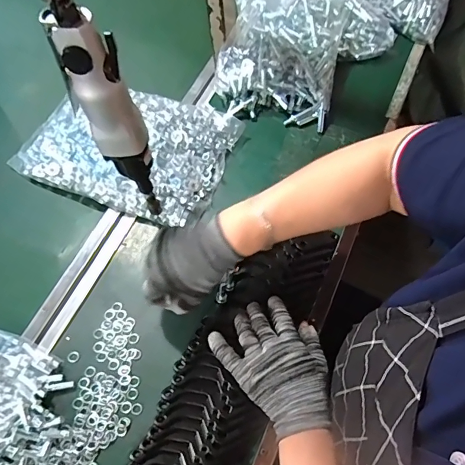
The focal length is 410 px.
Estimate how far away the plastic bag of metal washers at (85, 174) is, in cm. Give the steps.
Endpoints: (48, 117), (221, 180)
Actual size ≈ 26.0 cm
Size in pixels = sqrt((221 - 48)^2 + (180 - 117)^2) = 184 px
Distance = focal length * actual size / size in pixels = 410 * 26.0 / 184 = 57.9 cm
